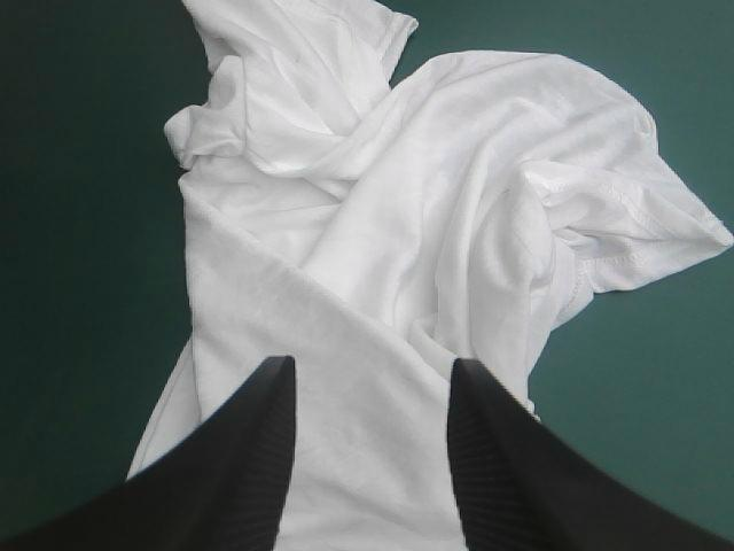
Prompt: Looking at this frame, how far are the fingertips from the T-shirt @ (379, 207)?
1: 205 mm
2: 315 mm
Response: 1

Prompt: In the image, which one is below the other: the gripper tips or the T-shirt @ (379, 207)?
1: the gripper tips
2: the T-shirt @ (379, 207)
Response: 1

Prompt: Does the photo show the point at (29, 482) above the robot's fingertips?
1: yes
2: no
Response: 2

